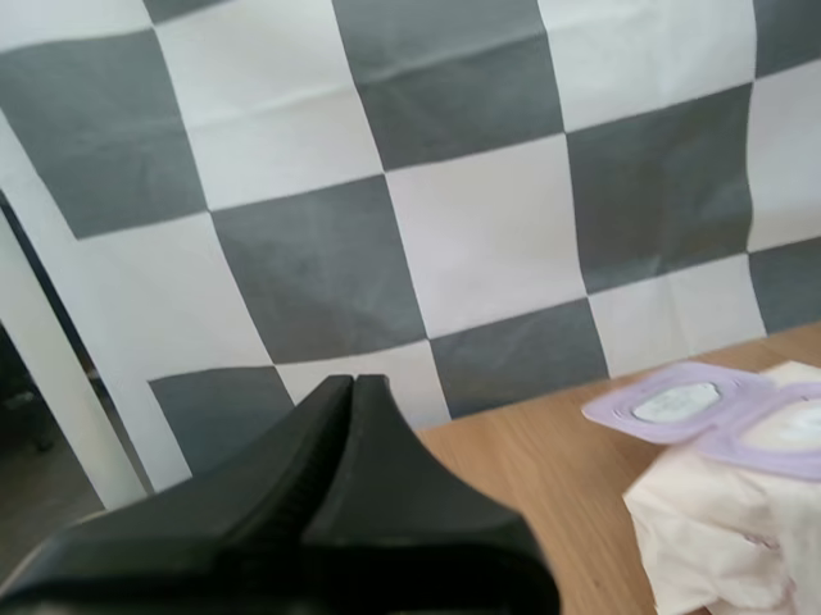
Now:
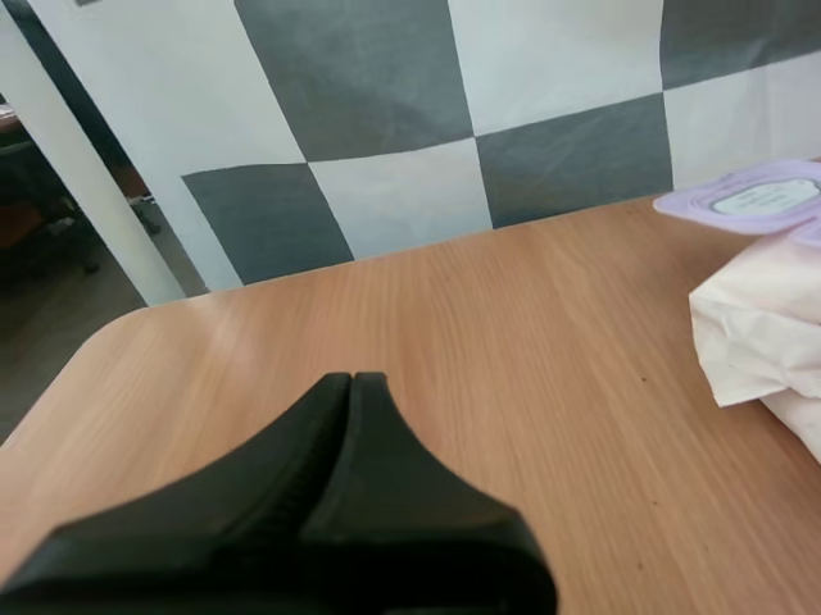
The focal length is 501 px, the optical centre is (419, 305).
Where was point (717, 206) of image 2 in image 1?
[636, 412]
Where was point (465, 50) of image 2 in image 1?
[415, 269]
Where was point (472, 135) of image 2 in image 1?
[426, 337]
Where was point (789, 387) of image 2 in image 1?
[720, 597]
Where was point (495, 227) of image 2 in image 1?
[453, 418]
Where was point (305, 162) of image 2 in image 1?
[273, 364]
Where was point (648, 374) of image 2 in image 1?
[600, 578]
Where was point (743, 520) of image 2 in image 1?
out of view
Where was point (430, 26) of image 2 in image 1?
[384, 251]
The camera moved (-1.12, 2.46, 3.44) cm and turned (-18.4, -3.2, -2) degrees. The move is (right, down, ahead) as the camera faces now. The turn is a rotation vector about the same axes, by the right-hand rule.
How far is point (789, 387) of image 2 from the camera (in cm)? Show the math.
In image 1: (720, 597)
Lens distortion: small
Without the rotation = (720, 597) rotated by (18.4, 3.2, 2) degrees = (712, 425)
Disparity in x = 712 - 789 = -77 px
Pixels from centre = 712 - 419 = 293 px
Depth = (focal length · move right - pixels from centre · move ahead) / disparity = (501 · (-1.12) - 293 · 3.44) / (-77) = (-561.12 - 1007.92) / (-77) = -1569.04 / (-77) = 20.4 cm
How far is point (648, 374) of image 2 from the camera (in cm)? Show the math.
In image 1: (600, 578)
Lens distortion: small
Without the rotation = (600, 578) rotated by (18.4, 3.2, 2) degrees = (604, 404)
Disparity in x = 604 - 648 = -44 px
Pixels from centre = 604 - 419 = 185 px
Depth = (focal length · move right - pixels from centre · move ahead) / disparity = (501 · (-1.12) - 185 · 3.44) / (-44) = (-561.12 - 636.4) / (-44) = -1197.52 / (-44) = 27.2 cm
